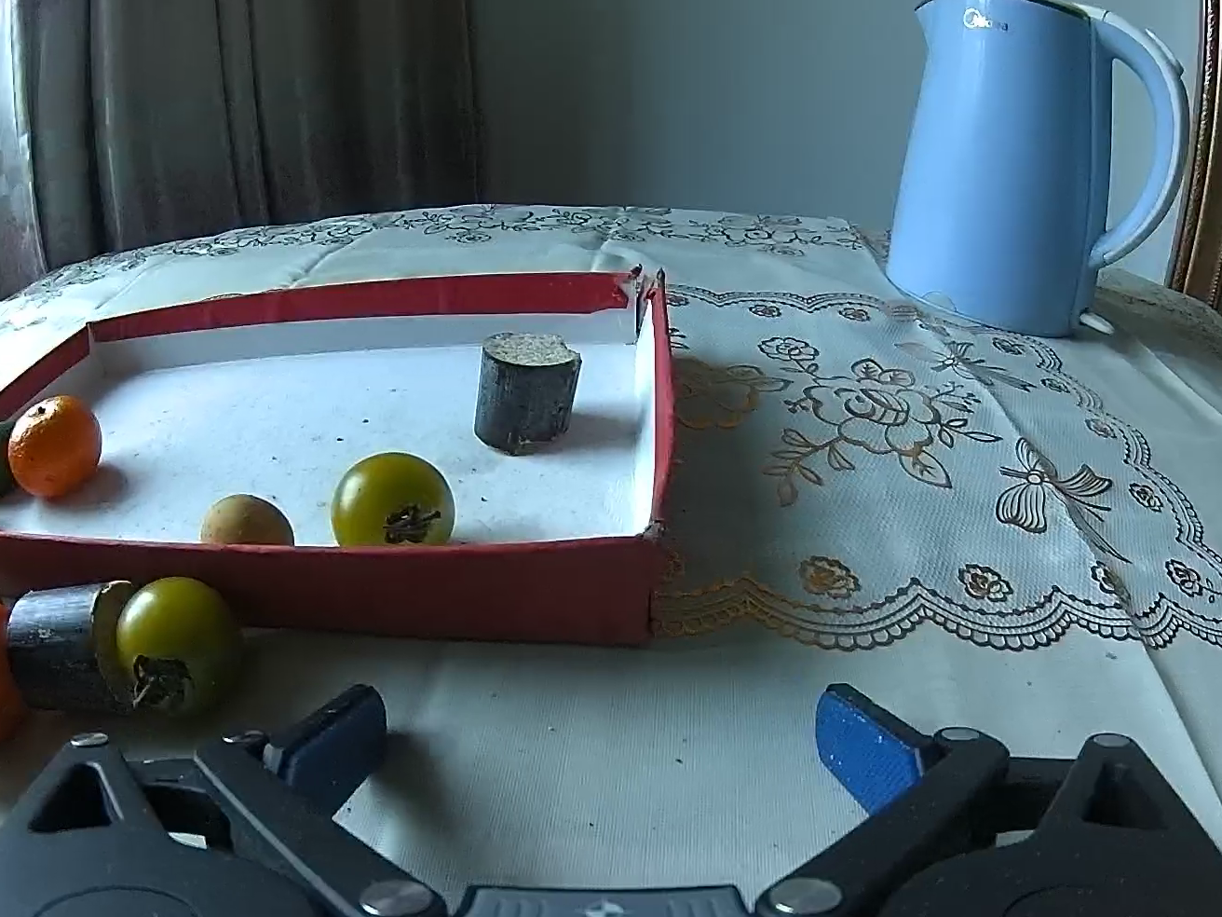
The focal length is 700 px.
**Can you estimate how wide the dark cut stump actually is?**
3.4 centimeters

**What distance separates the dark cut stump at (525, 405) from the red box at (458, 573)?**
9.4 centimeters

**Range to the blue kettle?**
32.5 centimeters

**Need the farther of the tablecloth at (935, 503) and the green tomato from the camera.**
the tablecloth

